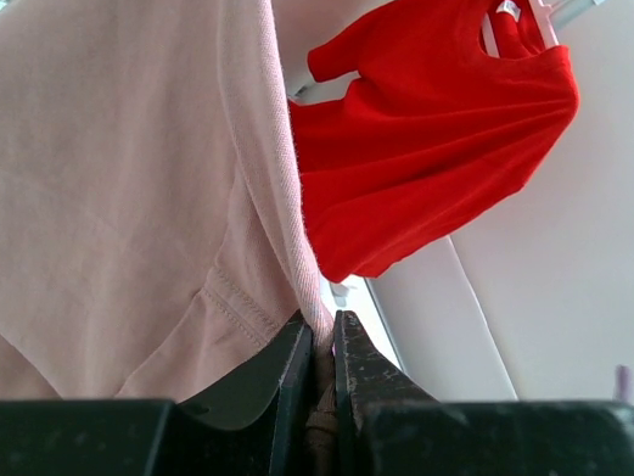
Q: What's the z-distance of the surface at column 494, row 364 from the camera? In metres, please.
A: 0.730
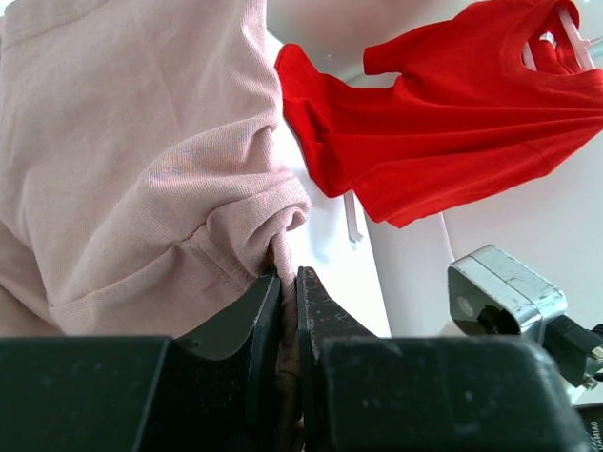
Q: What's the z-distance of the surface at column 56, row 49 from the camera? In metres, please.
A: 0.194
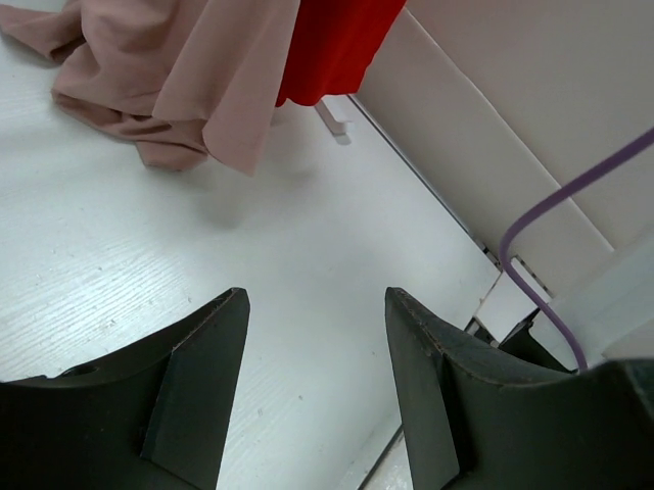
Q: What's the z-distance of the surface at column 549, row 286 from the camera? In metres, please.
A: 0.681
